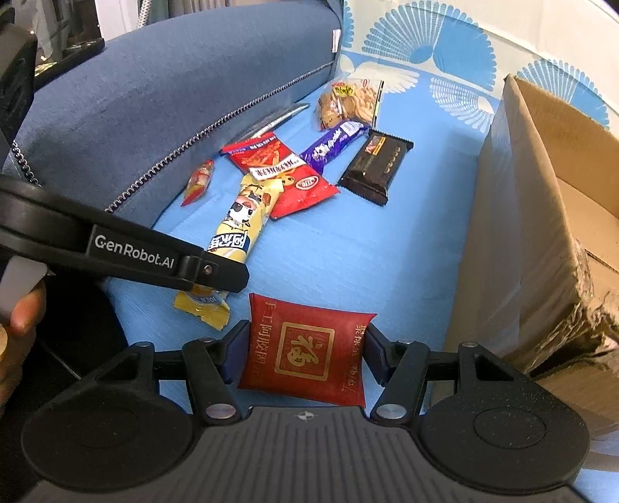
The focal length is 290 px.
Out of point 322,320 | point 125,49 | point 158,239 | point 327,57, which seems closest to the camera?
point 158,239

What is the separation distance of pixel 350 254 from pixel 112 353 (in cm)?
20.0

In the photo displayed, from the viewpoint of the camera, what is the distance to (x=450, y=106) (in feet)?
1.384

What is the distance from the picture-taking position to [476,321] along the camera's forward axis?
13.5 centimetres

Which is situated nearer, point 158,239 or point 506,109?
point 158,239

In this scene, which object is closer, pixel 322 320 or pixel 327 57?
pixel 322 320

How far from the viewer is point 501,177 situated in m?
0.169

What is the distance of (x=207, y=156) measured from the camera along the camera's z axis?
0.299m

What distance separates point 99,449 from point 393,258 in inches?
8.72

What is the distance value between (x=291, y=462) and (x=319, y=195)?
0.229 meters

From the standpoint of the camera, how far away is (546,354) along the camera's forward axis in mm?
62

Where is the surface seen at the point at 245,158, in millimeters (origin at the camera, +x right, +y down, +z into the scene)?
(-66, -108, 289)

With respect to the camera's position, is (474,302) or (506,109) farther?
(506,109)

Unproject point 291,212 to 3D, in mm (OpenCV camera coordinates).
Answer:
(-14, -42, 253)

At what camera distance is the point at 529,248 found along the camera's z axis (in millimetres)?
94

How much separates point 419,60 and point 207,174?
477 millimetres

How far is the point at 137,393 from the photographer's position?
5.7 centimetres

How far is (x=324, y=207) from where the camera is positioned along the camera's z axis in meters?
0.258

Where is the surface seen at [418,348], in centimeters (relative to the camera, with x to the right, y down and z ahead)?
(3.7, 2.9, 8.8)

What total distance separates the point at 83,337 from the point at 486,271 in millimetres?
290

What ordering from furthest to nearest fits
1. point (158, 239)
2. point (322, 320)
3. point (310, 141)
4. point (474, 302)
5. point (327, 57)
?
point (327, 57) → point (310, 141) → point (474, 302) → point (322, 320) → point (158, 239)

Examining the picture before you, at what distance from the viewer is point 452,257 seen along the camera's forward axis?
0.226 metres

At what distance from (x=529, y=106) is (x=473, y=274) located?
0.825ft
